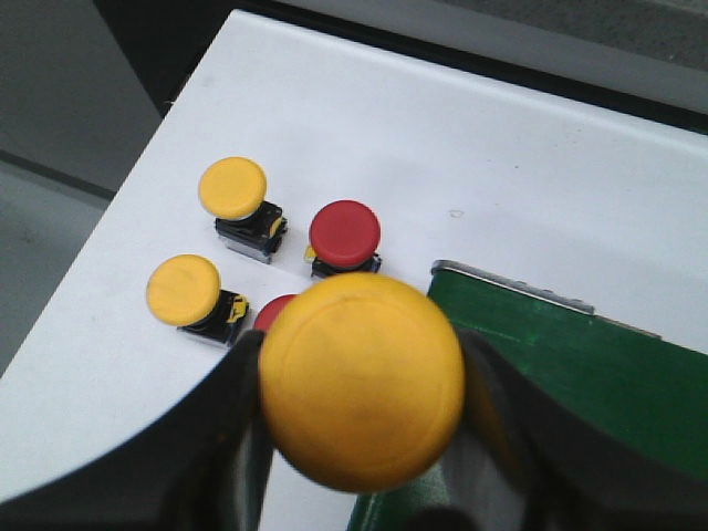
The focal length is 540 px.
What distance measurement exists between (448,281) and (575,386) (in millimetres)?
76

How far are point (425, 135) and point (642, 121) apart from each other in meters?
0.15

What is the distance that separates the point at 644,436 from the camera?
0.808 feet

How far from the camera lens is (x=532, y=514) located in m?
0.07

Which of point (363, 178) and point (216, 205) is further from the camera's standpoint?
point (363, 178)

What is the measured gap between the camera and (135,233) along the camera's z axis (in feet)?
1.24

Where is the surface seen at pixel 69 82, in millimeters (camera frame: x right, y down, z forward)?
(-384, -213, 736)

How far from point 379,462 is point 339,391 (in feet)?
0.05

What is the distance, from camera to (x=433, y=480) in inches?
9.56

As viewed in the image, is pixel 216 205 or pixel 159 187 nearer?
pixel 216 205

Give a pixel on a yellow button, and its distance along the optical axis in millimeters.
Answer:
[362,376], 100 millimeters

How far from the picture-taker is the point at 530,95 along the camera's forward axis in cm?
40.6

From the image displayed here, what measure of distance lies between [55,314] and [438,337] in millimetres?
330

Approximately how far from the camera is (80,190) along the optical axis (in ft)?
4.14

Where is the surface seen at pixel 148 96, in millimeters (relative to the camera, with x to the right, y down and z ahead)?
(-258, -181, 684)

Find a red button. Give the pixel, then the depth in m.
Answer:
(344, 235), 0.285 m

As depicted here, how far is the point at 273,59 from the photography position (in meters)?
0.43

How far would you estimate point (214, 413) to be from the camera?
0.272 feet

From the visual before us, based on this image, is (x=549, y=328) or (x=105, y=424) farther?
(x=105, y=424)
